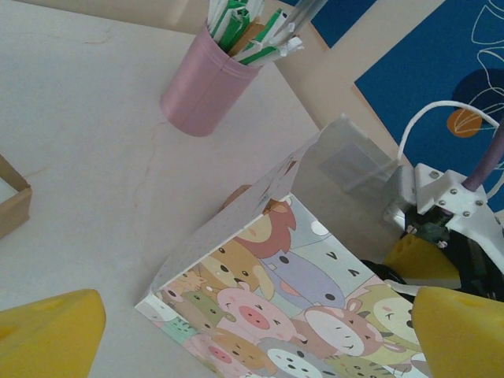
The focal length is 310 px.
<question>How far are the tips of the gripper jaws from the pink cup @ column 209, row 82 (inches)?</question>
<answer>15.5 inches from the fingertips.</answer>
